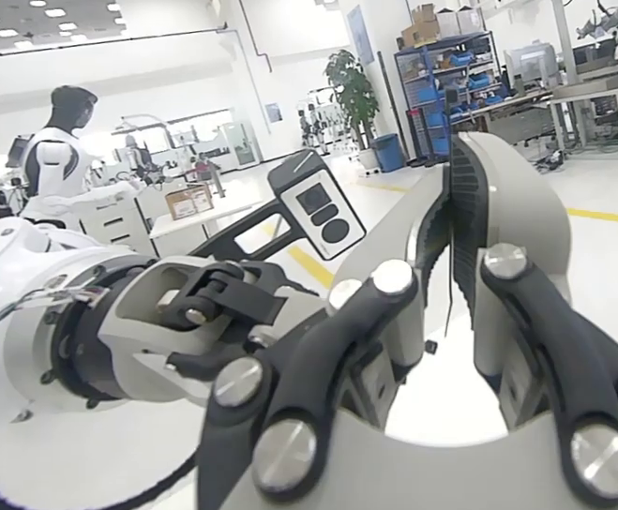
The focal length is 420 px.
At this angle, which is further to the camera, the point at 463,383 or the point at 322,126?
the point at 322,126

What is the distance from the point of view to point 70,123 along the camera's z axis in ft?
8.800

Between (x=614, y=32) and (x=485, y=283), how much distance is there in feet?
14.068

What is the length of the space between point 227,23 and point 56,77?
2.207m

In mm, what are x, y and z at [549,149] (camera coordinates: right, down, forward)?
(2374, -1019, 3667)

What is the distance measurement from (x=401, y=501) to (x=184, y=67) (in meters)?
7.236

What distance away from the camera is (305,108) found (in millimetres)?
6283

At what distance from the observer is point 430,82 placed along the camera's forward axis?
13.741 ft

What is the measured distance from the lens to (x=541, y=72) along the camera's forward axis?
3488mm

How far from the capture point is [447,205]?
0.363ft

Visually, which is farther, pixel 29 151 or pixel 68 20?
pixel 68 20

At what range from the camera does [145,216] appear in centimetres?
344.6

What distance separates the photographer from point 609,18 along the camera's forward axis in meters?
2.697

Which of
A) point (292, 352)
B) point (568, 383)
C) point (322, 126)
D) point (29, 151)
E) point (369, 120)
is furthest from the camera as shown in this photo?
point (322, 126)

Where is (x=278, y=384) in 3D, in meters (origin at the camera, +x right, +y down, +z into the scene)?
(-0.003, 0.020, 0.080)

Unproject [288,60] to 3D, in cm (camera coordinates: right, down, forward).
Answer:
(-33.9, -289.3, 618.3)

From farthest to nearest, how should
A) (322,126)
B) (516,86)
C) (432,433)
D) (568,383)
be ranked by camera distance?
(322,126), (516,86), (432,433), (568,383)

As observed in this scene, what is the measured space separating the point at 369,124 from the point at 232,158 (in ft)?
7.425

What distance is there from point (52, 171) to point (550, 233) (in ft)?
9.216

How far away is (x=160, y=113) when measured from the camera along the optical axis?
6522mm

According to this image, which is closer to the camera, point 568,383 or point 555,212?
point 568,383

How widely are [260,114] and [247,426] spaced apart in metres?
6.750

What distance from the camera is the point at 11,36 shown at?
6504 millimetres
